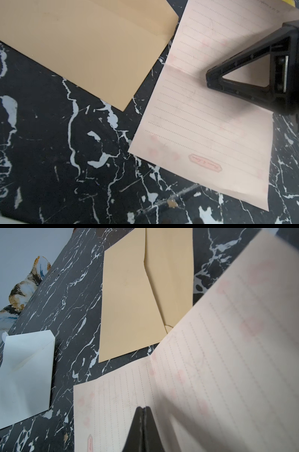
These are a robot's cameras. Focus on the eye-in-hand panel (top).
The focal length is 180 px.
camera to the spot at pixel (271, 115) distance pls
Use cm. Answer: 19.2 centimeters or so.
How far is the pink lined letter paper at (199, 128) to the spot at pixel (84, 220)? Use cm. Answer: I get 11.7 centimeters.
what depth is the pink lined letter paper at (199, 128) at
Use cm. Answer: Close to 17.5 centimeters.
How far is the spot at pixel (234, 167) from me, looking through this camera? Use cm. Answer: Approximately 16.3 centimeters.
